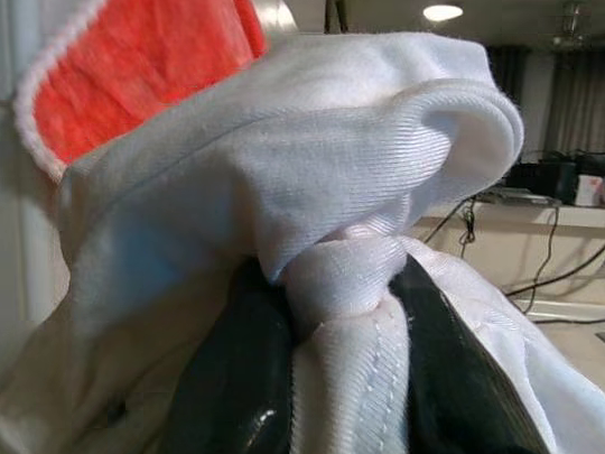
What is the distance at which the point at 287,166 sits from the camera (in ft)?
0.215

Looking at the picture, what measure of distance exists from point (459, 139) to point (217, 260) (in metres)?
0.048

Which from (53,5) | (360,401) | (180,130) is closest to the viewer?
(360,401)

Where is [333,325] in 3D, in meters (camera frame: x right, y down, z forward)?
(0.004, 0.014, 0.063)

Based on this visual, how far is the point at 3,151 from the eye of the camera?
0.846 ft

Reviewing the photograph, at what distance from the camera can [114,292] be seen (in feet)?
0.291

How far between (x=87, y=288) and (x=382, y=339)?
0.193ft

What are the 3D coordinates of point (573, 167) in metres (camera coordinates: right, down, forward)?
(0.475, -0.104, 0.812)

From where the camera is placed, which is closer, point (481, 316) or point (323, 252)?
point (323, 252)

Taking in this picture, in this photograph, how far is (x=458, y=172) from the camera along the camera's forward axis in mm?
87

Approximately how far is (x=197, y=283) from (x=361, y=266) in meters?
0.037

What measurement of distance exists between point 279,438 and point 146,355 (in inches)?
2.10

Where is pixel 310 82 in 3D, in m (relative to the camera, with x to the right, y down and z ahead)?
(0.001, -0.025, 0.079)

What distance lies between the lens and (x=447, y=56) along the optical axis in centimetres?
9.7

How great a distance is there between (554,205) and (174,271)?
2.764 feet

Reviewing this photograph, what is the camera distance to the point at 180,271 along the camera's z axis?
8.7 centimetres

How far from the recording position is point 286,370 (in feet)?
0.200

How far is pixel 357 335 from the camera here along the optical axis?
0.198ft

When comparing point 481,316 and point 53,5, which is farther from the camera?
point 53,5

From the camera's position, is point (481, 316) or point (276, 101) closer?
point (276, 101)

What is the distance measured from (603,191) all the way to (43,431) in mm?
914

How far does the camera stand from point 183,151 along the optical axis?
0.074 meters

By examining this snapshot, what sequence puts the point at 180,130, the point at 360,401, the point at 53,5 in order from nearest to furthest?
the point at 360,401 < the point at 180,130 < the point at 53,5
